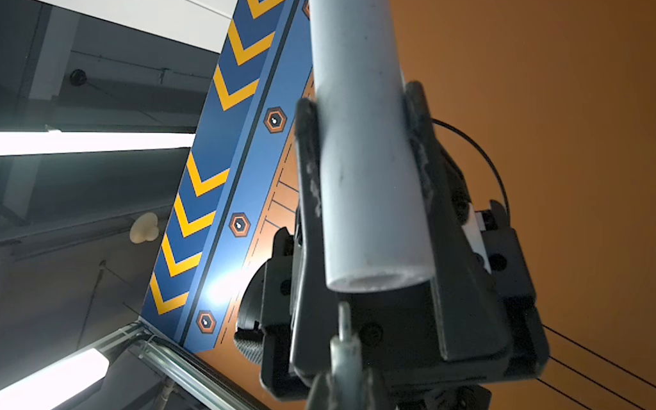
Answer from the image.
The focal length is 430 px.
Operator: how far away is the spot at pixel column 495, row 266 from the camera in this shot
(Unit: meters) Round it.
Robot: 0.17 meters.
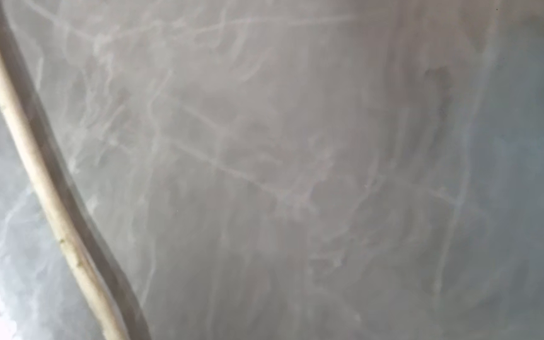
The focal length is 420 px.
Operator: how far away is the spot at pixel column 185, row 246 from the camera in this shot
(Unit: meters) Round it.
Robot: 0.09 meters.
